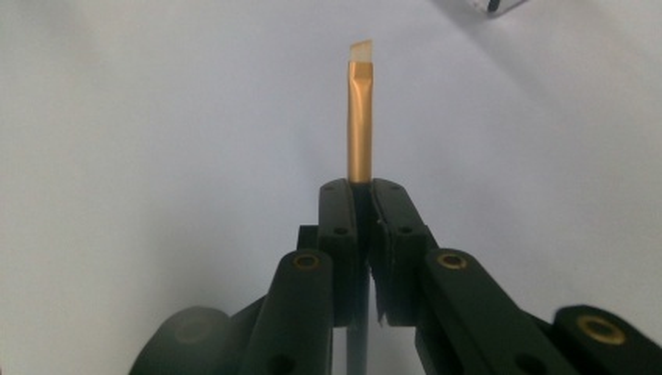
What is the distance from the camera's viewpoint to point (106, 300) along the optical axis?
0.164 meters

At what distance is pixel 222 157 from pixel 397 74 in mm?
103

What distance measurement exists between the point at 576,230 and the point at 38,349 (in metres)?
0.254

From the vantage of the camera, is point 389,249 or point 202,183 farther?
point 202,183

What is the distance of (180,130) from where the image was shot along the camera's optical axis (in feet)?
0.617

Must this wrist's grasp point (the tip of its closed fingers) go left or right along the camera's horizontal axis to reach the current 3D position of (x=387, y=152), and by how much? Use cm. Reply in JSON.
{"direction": "right", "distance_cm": 2.0}

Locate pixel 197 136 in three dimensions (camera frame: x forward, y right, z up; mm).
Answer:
(185, -73, 27)

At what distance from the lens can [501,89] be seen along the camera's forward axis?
0.562ft

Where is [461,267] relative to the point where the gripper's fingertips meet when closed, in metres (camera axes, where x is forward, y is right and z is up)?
(-0.047, 0.016, -0.009)

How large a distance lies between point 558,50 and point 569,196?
3.08 inches

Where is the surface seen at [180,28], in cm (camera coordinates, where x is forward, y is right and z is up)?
(21.0, -9.4, 9.8)

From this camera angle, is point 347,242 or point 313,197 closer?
point 347,242

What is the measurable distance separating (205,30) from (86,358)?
0.613 ft

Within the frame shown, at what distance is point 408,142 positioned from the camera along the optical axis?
16.9cm

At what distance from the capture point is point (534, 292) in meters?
0.142

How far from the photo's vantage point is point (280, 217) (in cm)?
16.6

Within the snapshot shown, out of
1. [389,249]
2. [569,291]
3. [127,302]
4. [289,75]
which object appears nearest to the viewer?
[389,249]

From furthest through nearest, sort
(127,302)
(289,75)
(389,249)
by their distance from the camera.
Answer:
(289,75), (127,302), (389,249)

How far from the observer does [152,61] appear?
0.205m

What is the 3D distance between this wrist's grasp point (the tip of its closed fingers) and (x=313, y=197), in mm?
57

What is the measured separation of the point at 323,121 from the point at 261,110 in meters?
0.036

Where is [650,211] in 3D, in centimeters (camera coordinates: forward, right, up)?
(14.5, 13.8, -1.1)

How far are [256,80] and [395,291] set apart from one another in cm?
15.5

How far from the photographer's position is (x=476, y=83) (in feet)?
0.571

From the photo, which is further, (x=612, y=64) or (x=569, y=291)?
(x=612, y=64)

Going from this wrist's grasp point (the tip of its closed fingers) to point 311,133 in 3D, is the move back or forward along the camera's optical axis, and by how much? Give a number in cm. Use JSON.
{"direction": "forward", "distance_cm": 6.5}

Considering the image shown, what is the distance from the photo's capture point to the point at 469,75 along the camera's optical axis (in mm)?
176
